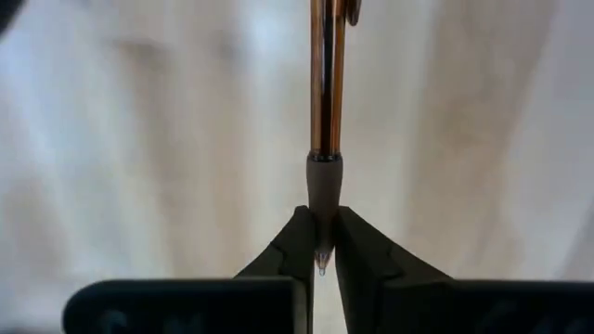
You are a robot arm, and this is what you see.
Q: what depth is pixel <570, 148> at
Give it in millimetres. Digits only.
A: 146
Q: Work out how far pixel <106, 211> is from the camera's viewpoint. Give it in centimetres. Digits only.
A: 22.8
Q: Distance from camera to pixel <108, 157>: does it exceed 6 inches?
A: yes
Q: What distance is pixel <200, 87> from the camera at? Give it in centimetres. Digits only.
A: 17.3
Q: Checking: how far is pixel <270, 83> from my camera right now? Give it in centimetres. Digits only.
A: 16.4
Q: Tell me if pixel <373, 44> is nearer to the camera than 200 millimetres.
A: yes
